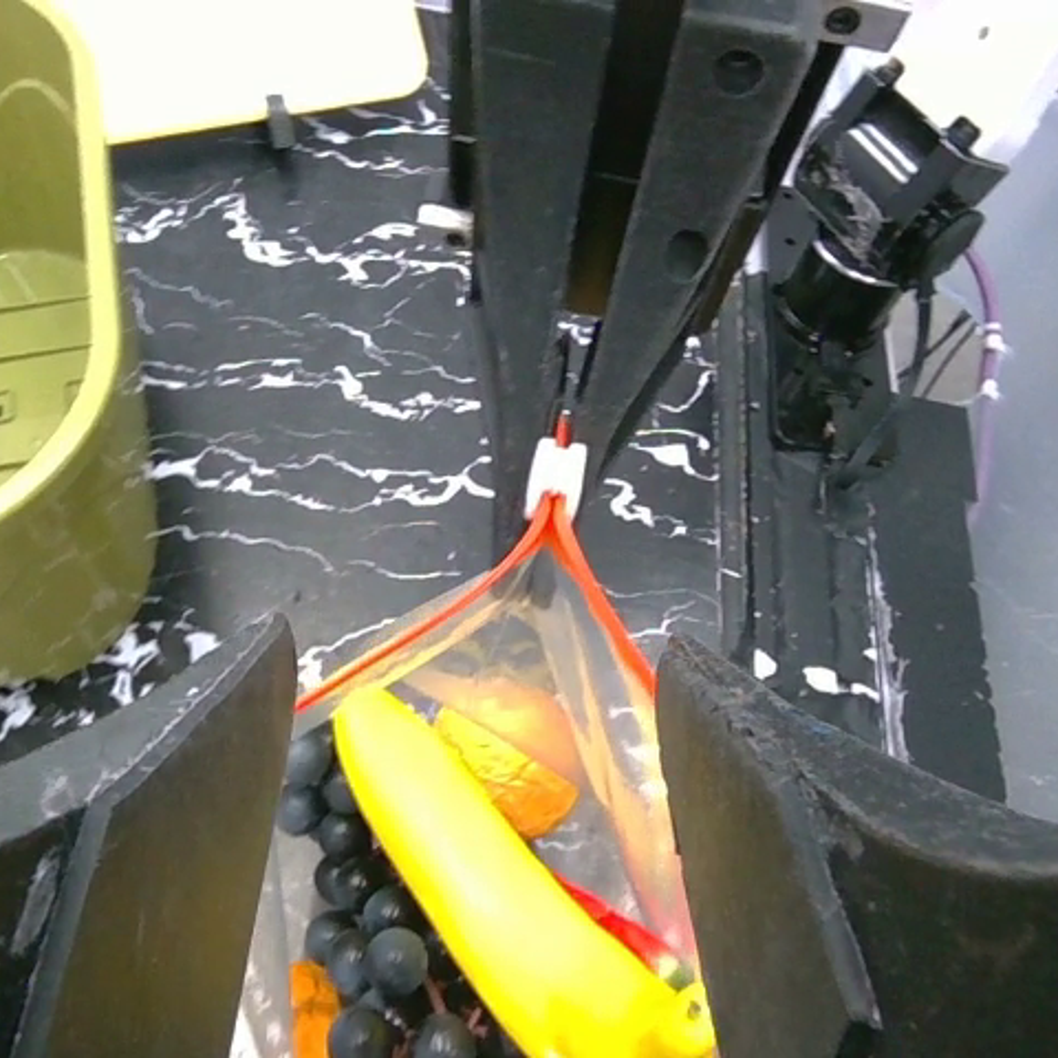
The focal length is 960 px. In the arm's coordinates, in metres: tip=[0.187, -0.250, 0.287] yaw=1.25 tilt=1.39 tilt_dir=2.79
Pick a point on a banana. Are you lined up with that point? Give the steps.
Banana: at (580, 1003)
Going straight down, the gripper lands at: (411, 851)
Gap right in the image: about 0.043 m
Gap up in the image: about -0.041 m
Image right, in the arm's axes = (cos(yaw), sin(yaw)) = (cos(1.25), sin(1.25)) = (0.315, 0.949)
Image up, in the arm's axes = (-sin(yaw), cos(yaw)) = (-0.949, 0.315)
Move = gap right * image right + gap up * image up = 0.043 * (0.315, 0.949) + (-0.041) * (-0.949, 0.315) = (0.052, 0.028) m
Goal = tip + move = (0.187, -0.250) + (0.052, 0.028) = (0.239, -0.222) m
Distance to move = sqrt(0.052^2 + 0.028^2) = 0.059 m
Lined up (within 0.02 m)? 0.059 >= 0.02, so no
